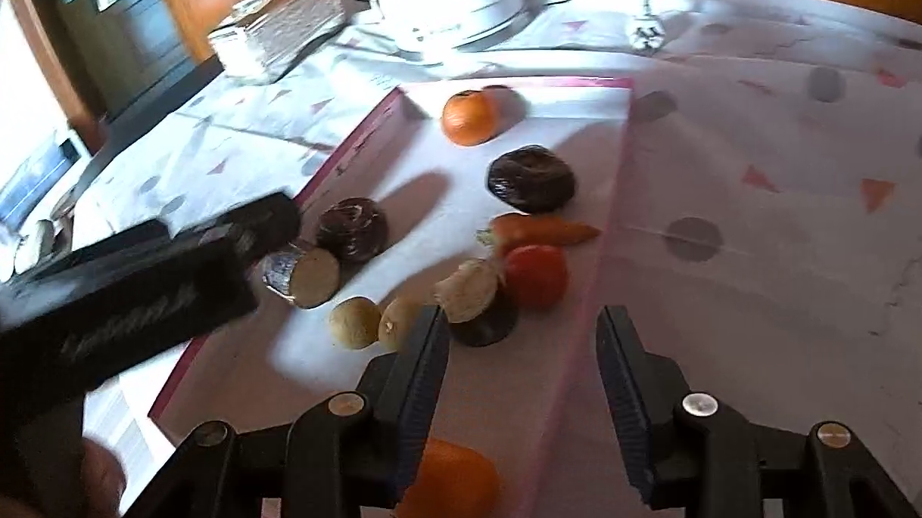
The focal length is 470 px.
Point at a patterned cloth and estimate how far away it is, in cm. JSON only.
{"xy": [878, 224], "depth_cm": 20.7}
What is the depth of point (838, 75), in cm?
28.0
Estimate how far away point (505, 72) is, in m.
0.377
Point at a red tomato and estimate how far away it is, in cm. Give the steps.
Pixel: (537, 276)
Opposite edges: (505, 277), (568, 277)
Size in pixels = 568 - 505 = 63 px
True size ~ 2.7 cm
Depth = focal length * true size / size in pixels = 470 * 2.7 / 63 = 20.1 cm
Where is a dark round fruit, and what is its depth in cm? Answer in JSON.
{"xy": [352, 228], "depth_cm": 24.3}
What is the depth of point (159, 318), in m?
0.081
